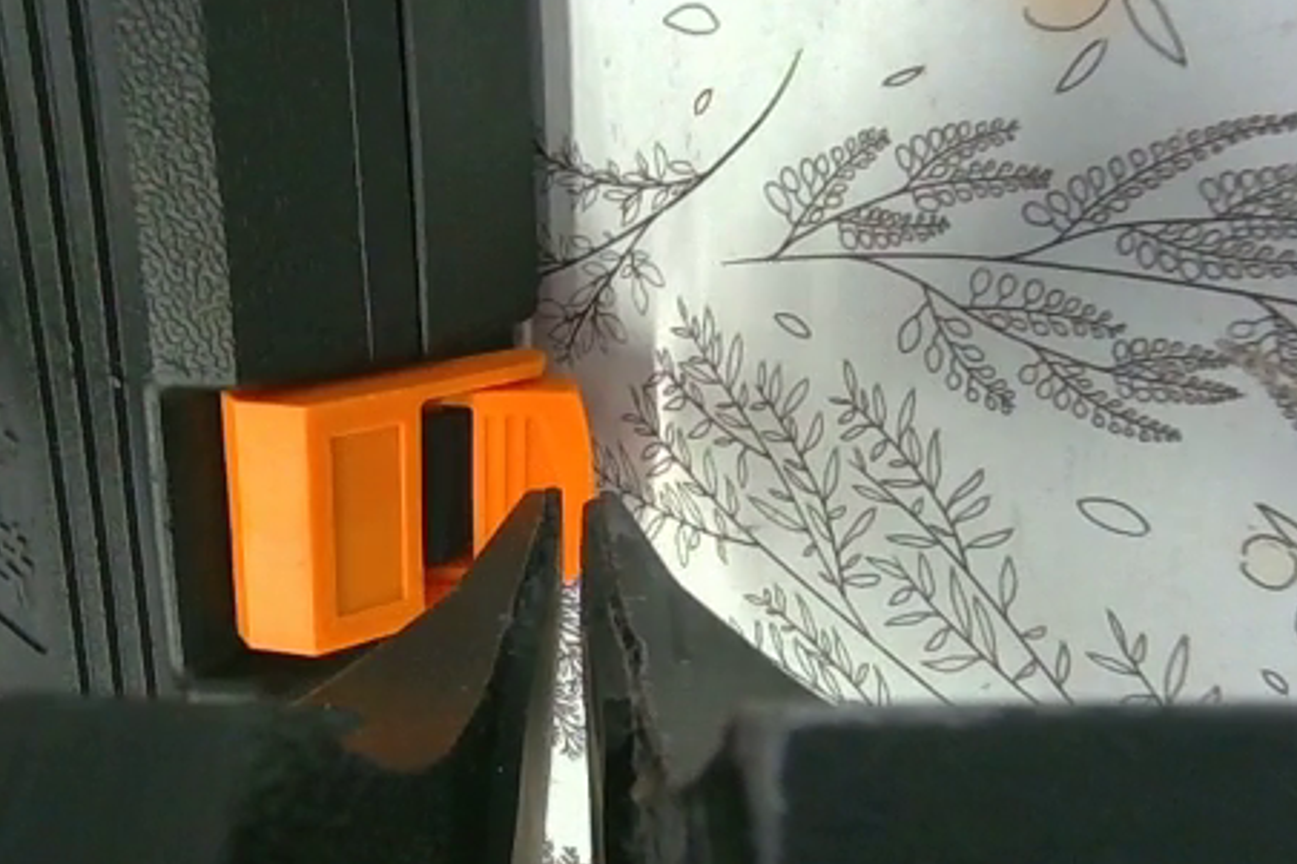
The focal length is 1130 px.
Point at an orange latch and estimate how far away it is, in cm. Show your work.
Pixel: (325, 460)
Endpoints: (234, 530), (591, 475)
Size in pixels = √((591 − 234)² + (530 − 475)²) = 361 px
Actual size ≈ 5.1 cm
Depth = focal length × actual size ÷ size in pixels = 1130 × 5.1 ÷ 361 = 16.0 cm
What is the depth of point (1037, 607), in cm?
14.0
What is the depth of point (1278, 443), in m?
0.119
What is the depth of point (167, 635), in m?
0.153
